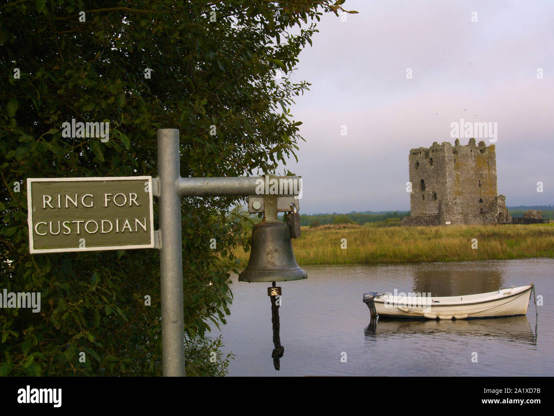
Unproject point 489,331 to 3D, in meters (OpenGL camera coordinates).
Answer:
(7.72, -4.46, -19.35)

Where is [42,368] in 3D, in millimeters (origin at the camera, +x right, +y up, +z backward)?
(-1849, -1267, -4226)

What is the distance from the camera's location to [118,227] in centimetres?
296

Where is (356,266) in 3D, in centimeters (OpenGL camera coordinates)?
(507, -370, -3411)

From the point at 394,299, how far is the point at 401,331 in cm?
124

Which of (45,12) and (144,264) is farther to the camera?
(144,264)

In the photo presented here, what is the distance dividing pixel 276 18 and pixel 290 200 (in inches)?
142

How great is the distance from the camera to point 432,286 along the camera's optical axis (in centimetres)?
2657

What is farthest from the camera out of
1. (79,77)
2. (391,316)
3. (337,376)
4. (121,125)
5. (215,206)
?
(391,316)

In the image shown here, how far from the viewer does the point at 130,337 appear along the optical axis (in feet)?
17.8

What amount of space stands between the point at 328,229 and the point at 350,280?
21892mm

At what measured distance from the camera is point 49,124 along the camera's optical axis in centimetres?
543

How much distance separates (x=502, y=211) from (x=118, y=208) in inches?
2532

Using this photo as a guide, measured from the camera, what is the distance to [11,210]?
471 centimetres

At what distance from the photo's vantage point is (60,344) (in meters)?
4.59

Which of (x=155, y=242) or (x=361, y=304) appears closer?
(x=155, y=242)

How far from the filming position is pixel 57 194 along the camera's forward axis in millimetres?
2901

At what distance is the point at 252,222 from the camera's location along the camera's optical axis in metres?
5.77

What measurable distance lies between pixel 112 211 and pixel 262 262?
1.04 m

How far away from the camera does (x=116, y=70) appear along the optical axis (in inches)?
203

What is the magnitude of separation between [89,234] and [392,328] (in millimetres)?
18720

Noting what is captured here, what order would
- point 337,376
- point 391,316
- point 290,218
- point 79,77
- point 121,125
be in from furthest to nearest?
point 391,316, point 121,125, point 79,77, point 290,218, point 337,376

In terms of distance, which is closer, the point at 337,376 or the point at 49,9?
the point at 337,376
